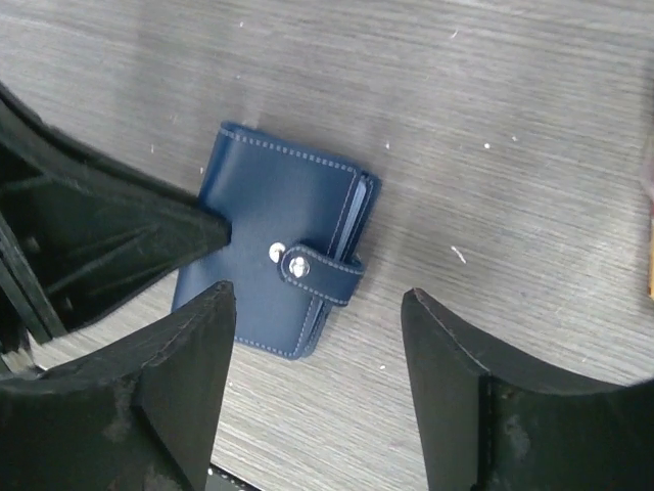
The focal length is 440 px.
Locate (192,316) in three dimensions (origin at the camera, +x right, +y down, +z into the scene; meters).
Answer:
(-0.034, 0.018, 0.111)

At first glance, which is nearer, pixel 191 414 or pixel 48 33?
pixel 191 414

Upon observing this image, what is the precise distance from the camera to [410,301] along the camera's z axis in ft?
0.458

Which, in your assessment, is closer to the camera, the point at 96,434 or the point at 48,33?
the point at 96,434

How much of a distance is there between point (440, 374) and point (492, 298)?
0.381 ft

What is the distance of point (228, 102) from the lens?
0.235 meters

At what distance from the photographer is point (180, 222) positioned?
0.617 feet

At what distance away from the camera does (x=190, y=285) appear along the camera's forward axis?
0.728 feet

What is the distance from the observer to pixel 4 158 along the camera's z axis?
0.133 meters

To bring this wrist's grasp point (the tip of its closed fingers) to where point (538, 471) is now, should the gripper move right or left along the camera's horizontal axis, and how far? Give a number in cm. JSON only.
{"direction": "right", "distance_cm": 3.3}

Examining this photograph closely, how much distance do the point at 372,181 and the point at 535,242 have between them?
0.257ft

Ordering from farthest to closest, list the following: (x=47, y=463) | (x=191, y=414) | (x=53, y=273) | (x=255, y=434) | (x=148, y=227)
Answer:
(x=255, y=434)
(x=148, y=227)
(x=53, y=273)
(x=191, y=414)
(x=47, y=463)

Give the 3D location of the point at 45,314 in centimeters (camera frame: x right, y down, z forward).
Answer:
(-10.2, 2.5, 15.9)

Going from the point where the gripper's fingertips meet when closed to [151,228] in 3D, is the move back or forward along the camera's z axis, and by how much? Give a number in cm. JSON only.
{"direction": "forward", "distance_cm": 3.2}

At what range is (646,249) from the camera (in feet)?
0.604

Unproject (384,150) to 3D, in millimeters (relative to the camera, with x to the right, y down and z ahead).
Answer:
(28, -45, 213)

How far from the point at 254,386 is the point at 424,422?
0.509 feet

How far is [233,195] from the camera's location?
0.209 m

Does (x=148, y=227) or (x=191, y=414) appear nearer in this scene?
(x=191, y=414)

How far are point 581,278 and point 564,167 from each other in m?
0.049

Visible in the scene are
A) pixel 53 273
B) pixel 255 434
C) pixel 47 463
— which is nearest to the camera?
pixel 47 463

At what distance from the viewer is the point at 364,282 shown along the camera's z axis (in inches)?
8.89

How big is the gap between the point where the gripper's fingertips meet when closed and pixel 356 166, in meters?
0.074

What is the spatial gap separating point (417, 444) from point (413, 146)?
151mm

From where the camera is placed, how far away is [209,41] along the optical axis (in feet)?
0.765

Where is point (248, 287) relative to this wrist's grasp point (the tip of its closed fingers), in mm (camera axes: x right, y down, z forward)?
(-36, 4, 70)

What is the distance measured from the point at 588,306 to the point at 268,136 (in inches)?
6.38
